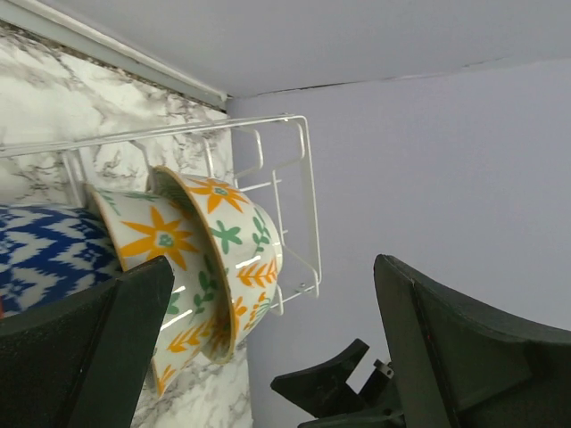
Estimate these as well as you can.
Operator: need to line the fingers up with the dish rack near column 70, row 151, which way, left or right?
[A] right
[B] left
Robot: B
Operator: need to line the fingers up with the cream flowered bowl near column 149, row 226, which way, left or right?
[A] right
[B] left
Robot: B
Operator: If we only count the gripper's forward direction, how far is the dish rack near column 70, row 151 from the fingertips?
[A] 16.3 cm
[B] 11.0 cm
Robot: A
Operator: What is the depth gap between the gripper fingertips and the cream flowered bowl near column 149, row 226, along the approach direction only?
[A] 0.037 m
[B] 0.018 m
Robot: B
